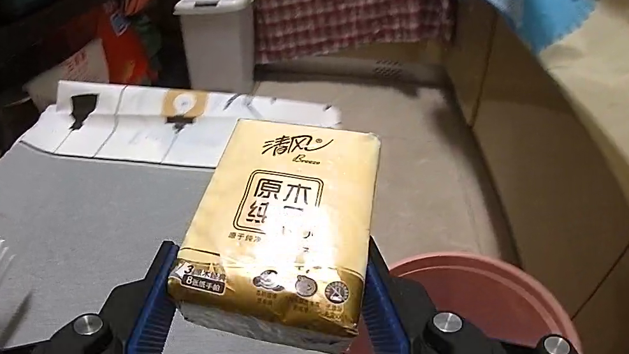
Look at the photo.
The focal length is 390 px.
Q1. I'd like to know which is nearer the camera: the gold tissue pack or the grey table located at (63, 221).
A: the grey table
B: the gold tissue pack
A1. B

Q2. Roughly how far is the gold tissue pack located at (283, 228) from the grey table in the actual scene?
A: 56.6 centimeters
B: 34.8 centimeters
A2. B

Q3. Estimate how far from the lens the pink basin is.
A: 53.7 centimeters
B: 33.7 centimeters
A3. B

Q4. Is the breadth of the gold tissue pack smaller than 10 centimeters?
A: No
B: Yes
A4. B

